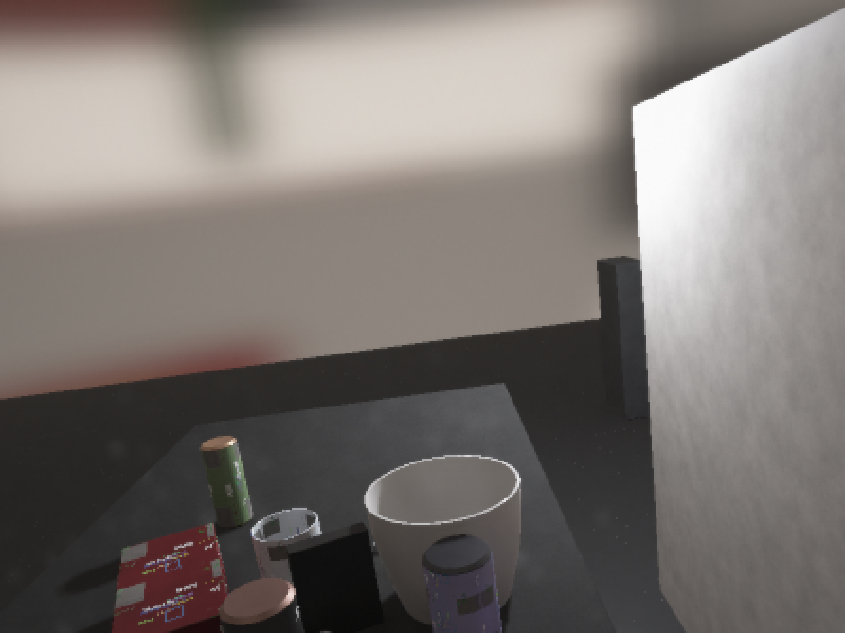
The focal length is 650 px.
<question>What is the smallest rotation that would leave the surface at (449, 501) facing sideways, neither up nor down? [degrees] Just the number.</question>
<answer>9</answer>
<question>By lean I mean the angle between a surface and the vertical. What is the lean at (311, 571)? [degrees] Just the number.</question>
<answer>0</answer>
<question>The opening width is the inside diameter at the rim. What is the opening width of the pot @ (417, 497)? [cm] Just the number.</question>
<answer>17</answer>
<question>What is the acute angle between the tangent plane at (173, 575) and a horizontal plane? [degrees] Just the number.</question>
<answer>0</answer>
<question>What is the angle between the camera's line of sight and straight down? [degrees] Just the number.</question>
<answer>81</answer>
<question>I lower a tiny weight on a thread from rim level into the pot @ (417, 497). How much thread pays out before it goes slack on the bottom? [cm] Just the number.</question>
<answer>13</answer>
